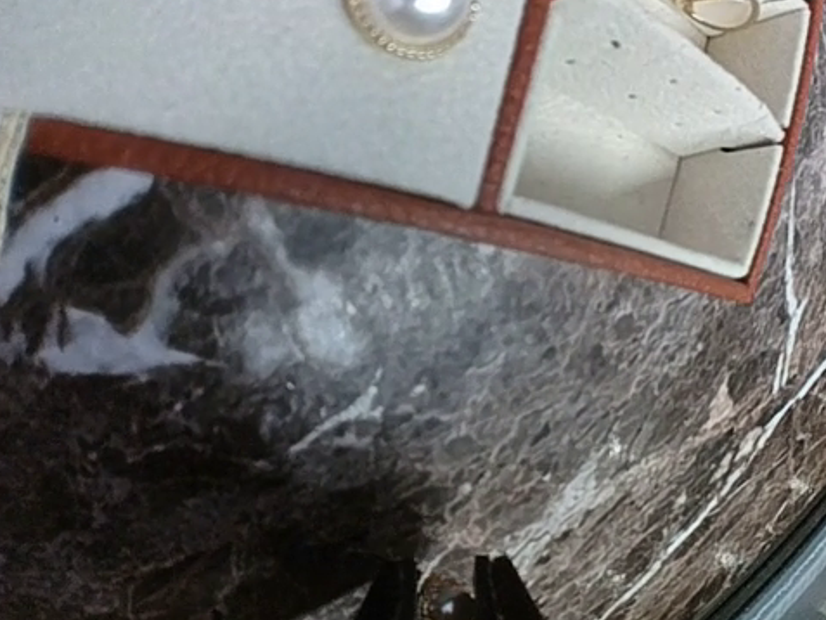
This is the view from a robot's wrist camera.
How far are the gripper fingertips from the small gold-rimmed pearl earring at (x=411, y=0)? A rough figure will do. 4 inches
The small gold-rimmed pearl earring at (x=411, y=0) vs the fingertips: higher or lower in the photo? higher
